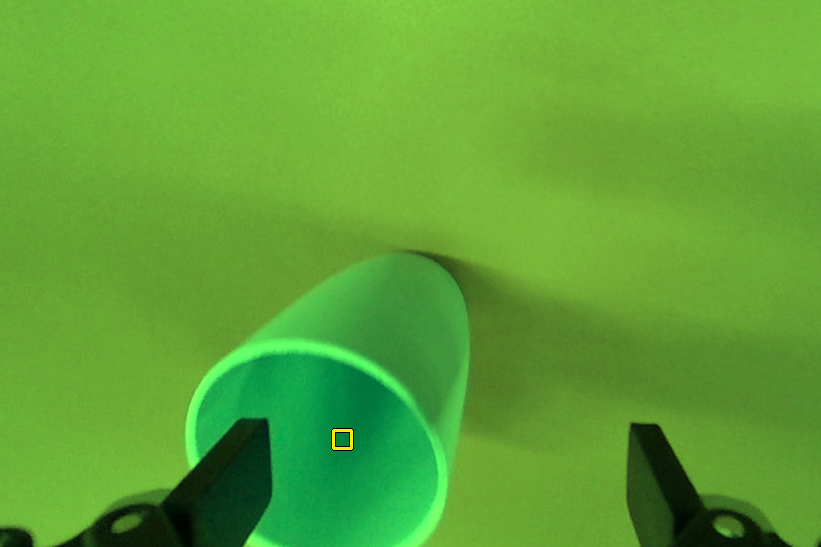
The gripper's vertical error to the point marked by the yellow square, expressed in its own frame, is 34 mm down.
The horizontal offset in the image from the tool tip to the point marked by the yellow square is 47 mm to the left.
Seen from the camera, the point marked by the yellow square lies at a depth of 232 mm.
